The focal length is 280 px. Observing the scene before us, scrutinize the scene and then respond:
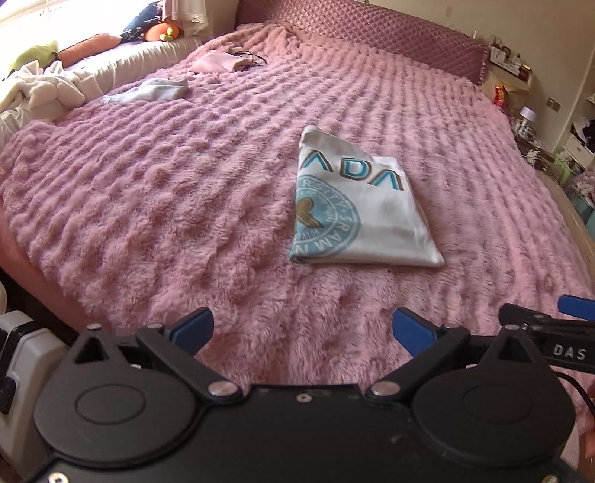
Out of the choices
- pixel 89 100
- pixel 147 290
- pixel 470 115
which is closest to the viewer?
pixel 147 290

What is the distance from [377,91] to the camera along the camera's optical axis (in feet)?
3.768

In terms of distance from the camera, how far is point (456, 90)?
140.0 cm

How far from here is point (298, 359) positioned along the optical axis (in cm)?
32.2

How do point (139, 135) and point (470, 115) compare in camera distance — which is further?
point (470, 115)

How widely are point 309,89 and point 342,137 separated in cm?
44.3

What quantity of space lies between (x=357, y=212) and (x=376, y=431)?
446mm

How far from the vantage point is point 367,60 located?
1.432m

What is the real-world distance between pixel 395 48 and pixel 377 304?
2.027 m

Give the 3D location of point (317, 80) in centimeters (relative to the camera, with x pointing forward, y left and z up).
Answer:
(110.5, -6.2, 75.1)

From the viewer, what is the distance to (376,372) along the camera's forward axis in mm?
328

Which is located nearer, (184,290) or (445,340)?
(445,340)

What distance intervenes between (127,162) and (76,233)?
0.734ft

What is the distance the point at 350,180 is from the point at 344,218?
4.44 inches

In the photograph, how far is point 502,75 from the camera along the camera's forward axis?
4.894 feet

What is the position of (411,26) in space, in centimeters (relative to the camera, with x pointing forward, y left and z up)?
(147.0, -80.0, 162.0)

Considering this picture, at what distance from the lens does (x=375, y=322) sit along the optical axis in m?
0.371

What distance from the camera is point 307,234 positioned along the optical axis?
43.6 cm

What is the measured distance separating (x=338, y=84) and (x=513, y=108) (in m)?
1.651

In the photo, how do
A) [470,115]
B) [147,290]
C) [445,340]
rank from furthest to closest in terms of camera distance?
[470,115] > [147,290] > [445,340]

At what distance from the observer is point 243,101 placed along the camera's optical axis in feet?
2.595

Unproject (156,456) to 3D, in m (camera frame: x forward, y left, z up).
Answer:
(0.035, 0.028, -0.041)

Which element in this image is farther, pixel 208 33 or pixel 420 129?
pixel 208 33
